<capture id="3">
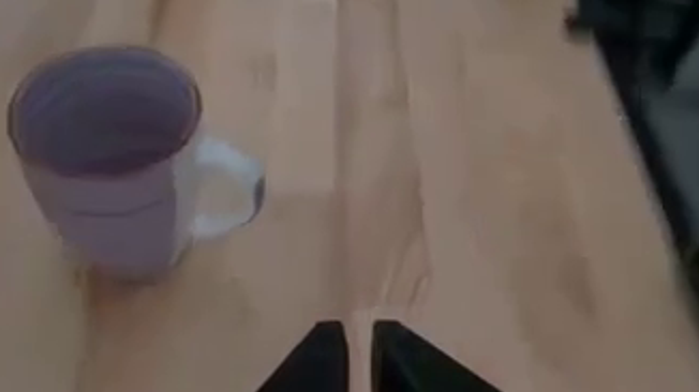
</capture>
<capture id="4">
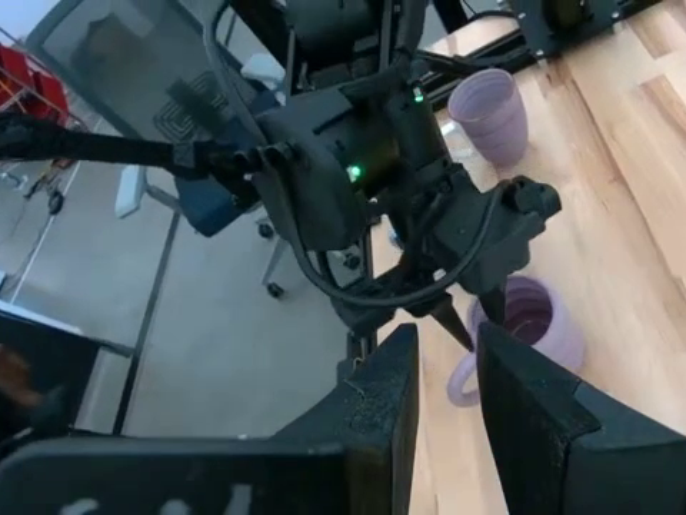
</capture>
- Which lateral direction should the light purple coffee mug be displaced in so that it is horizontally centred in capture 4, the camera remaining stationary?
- left
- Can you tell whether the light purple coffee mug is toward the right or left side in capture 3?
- left
